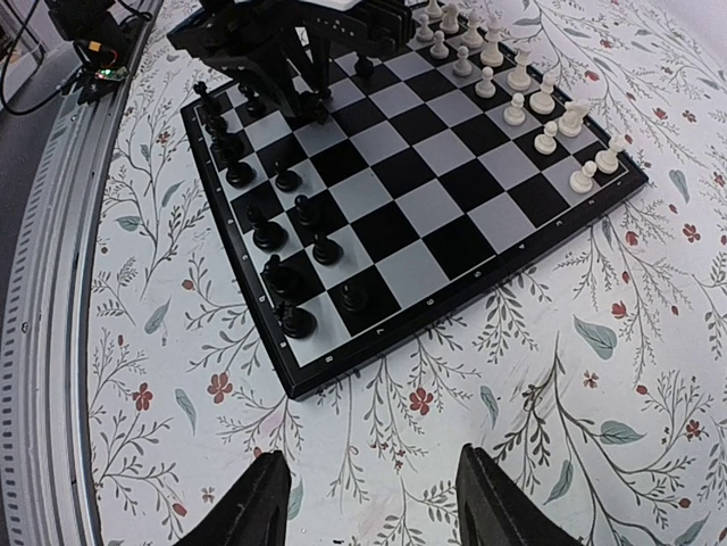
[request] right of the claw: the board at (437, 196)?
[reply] yes
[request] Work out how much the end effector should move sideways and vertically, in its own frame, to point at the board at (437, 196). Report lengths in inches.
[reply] 1.8 in to the right / 1.1 in up
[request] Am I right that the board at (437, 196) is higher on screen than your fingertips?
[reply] yes
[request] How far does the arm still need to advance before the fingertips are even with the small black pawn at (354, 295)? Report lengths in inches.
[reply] ~4.8 in
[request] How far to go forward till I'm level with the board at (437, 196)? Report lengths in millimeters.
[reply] ~171 mm
